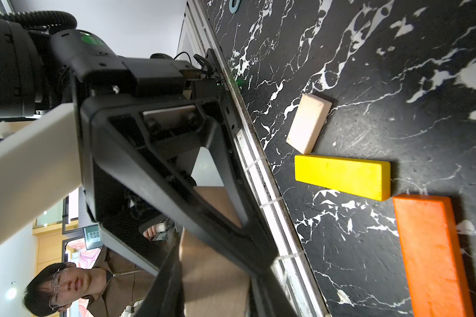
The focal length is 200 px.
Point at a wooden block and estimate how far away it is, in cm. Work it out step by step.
Location: (356, 176)
Edges: (341, 191), (344, 158)
Span in the image = sqrt((344 - 341)^2 + (191 - 158)^2) = 33 px
Real span ≈ 3.1 cm
Depth = focal length * real span / span in the image = 200 * 3.1 / 33 = 18.8 cm
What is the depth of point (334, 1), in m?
0.20
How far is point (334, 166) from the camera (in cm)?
19.9
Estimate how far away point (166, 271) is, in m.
0.07
